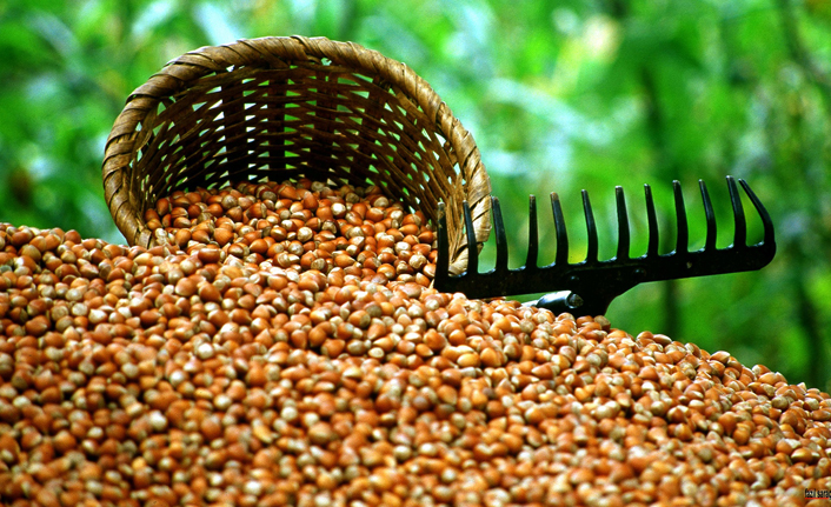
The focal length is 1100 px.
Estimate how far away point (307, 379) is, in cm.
82.7
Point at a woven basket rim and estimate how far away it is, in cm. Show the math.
Pixel: (283, 57)
Edge pixels: (120, 113), (470, 134)
Size in the image = √((470 - 120)² + (134 - 113)²) = 351 px
Real size ≈ 32.3 cm
Depth = focal length × real size / size in the image = 1100 × 32.3 / 351 = 101.2 cm
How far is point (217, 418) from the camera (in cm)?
80.1
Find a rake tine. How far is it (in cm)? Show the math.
Pixel: (443, 248)
Edge pixels: (441, 284), (443, 202)
Size in the image = √((443 - 441)² + (284 - 202)²) = 82 px
Real size ≈ 7.1 cm
Depth = focal length × real size / size in the image = 1100 × 7.1 / 82 = 95.2 cm
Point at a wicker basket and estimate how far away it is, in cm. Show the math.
Pixel: (293, 132)
Edge pixels: (117, 121), (473, 142)
Size in the image = √((473 - 117)² + (142 - 121)²) = 357 px
Real size ≈ 34.8 cm
Depth = focal length × real size / size in the image = 1100 × 34.8 / 357 = 107.2 cm
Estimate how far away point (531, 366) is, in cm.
87.3
